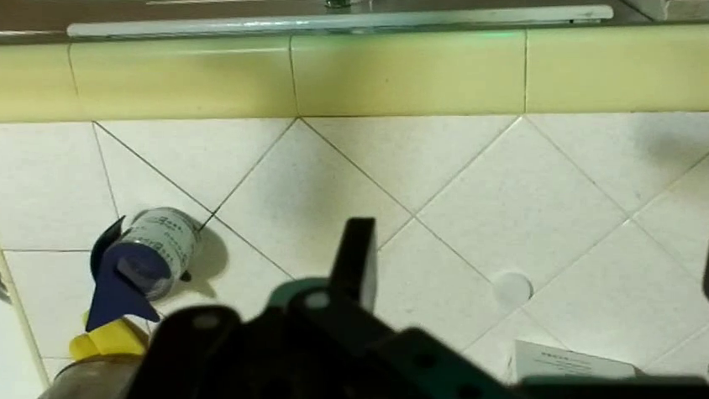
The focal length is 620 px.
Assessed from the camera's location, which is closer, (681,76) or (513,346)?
(681,76)

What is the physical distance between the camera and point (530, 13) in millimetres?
409

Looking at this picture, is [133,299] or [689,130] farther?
[133,299]

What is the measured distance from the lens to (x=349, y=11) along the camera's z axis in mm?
476

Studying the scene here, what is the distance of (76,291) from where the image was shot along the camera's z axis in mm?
546

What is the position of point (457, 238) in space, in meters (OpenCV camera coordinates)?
(0.077, 0.029, 0.454)

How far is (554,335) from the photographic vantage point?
474mm

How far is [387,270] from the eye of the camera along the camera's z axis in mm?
477

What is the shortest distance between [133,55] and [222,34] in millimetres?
62

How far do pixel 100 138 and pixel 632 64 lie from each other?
1.236ft

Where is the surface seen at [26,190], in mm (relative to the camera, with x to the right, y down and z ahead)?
(-251, -8, 508)

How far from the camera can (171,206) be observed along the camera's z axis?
490 millimetres

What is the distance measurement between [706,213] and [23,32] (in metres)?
0.517

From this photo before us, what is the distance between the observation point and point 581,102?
387 mm

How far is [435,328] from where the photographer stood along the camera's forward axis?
49.2 cm

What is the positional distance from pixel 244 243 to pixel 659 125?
1.031ft

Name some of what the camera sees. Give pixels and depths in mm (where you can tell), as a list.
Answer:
- small blue-topped jar (158,244): 453 mm
- yellow cloth (106,340)
- round whitish disc (512,290): 463 mm
